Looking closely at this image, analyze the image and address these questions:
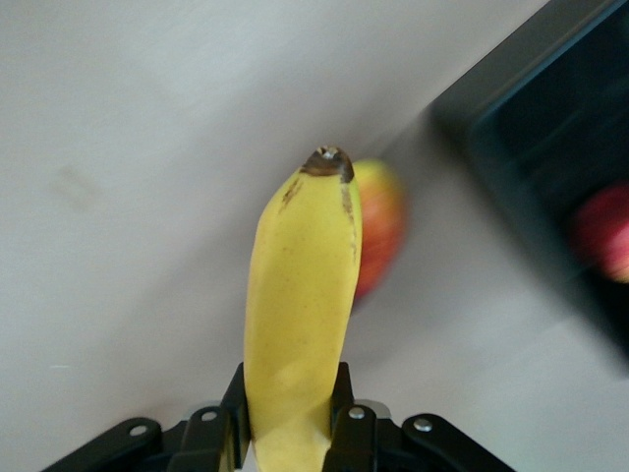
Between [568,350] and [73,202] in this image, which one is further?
[568,350]

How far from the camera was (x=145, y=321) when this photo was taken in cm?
32.2

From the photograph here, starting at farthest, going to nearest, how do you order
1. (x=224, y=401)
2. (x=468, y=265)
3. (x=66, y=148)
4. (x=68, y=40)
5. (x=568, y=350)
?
(x=568, y=350), (x=468, y=265), (x=66, y=148), (x=68, y=40), (x=224, y=401)

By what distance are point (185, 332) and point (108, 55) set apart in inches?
8.61

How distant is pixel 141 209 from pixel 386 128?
0.195m

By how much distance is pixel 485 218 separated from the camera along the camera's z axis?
323mm

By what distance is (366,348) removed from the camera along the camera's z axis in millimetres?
361

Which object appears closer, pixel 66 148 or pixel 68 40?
pixel 68 40

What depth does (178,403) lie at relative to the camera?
358 millimetres

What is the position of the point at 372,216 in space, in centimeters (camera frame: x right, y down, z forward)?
(3.7, -1.6, 25.6)

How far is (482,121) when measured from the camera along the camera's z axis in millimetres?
285

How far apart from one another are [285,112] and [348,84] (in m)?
0.049

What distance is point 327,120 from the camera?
27.8 cm

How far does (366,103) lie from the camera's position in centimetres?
27.6

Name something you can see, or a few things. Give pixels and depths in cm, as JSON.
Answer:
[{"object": "box", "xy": [511, 128], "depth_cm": 29.3}, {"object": "banana", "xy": [299, 295], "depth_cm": 12.9}, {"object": "apple", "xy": [605, 230], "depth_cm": 28.7}]

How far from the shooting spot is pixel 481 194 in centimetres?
31.4

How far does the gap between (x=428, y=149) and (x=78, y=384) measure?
0.364 metres

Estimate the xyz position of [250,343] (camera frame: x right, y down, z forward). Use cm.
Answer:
(-2.4, 3.7, 13.8)
